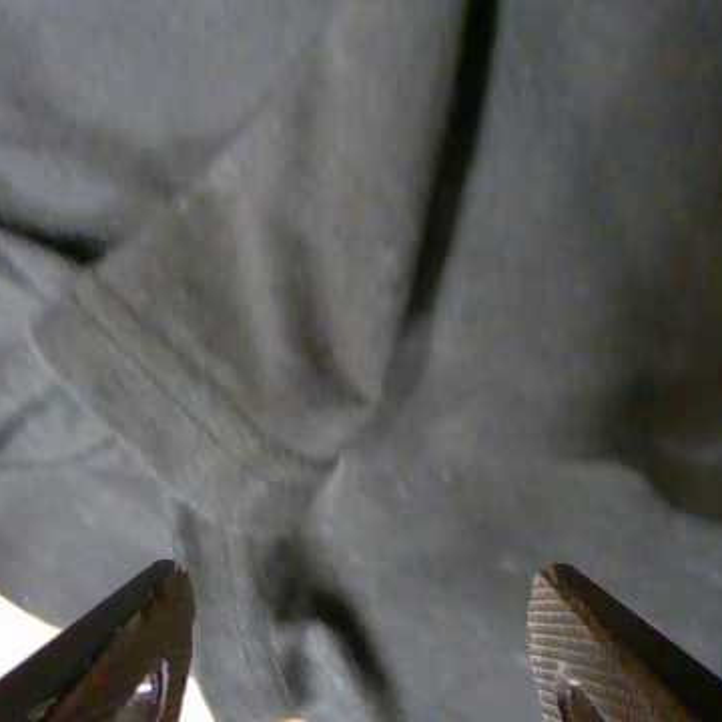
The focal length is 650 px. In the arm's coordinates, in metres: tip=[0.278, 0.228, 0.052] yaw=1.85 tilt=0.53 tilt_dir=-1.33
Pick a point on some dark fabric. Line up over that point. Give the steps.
Dark fabric: at (602, 374)
Going straight down, the gripper lands at: (499, 423)
Error right in the image ≈ 0.020 m
Error up in the image ≈ 0.016 m
Image right, in the arm's axes = (cos(yaw), sin(yaw)) = (cos(1.85), sin(1.85)) = (-0.276, 0.961)
Image up, in the arm's axes = (-sin(yaw), cos(yaw)) = (-0.961, -0.276)
Move = error right · image right + error up · image up = 0.020 · (-0.276, 0.961) + 0.016 · (-0.961, -0.276) = (-0.021, 0.015) m
Target = tip + move = (0.278, 0.228) + (-0.021, 0.015) = (0.257, 0.243) m
Length of the move = √((-0.021)² + 0.015²) = 0.026 m
Lined up before moving (within 0.02 m)? 0.026 ≥ 0.02, so no
